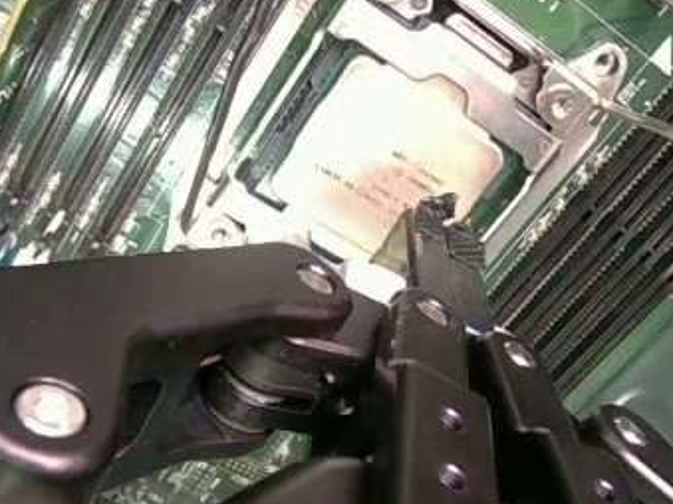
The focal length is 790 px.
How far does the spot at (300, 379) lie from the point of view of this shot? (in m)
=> 0.113 metres from the camera.
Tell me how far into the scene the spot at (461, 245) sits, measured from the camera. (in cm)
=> 15.9 centimetres from the camera.
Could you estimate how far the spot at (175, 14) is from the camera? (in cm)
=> Around 16.9 centimetres.
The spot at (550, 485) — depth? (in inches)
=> Estimated at 3.7 inches.
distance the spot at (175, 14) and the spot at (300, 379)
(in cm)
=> They're about 9.2 centimetres apart.
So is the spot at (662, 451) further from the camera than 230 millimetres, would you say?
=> No
